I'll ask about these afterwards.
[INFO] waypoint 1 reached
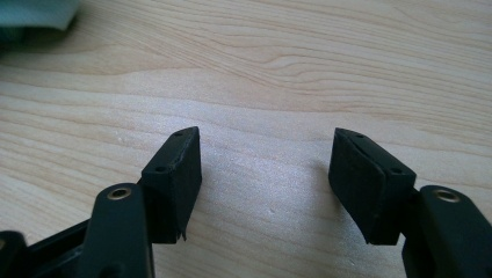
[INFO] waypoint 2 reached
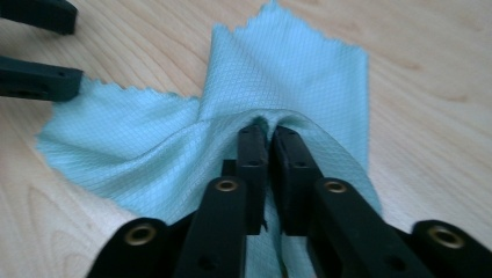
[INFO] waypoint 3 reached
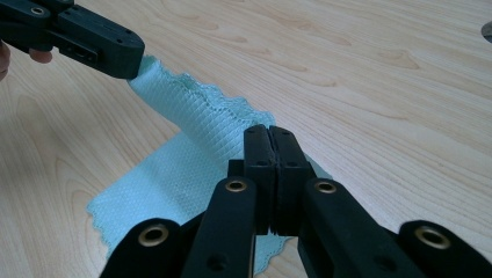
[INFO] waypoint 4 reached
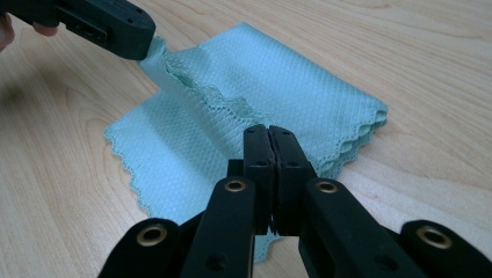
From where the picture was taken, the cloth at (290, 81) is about 14.1cm away.
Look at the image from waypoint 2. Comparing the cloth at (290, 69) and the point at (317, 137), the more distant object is the cloth at (290, 69).
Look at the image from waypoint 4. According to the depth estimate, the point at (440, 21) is 18.1cm from the camera.
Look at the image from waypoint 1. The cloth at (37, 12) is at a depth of 13.4cm.
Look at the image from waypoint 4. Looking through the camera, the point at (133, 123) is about 16.9cm away.
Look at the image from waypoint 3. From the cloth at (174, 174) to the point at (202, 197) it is 3.2cm.
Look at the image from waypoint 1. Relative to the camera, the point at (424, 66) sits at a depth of 14.1cm.
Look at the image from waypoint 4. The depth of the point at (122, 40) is 13.2cm.
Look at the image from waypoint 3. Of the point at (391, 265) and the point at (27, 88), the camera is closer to the point at (391, 265).
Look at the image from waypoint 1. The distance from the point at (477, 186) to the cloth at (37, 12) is 22.9cm.
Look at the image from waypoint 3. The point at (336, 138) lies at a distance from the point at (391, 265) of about 16.0cm.
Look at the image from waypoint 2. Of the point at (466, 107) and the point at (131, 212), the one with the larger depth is the point at (466, 107).
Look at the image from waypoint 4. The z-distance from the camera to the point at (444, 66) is 16.0cm.
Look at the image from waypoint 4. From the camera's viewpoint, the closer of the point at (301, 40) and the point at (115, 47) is the point at (115, 47).
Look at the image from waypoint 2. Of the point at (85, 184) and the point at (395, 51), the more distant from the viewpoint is the point at (395, 51).
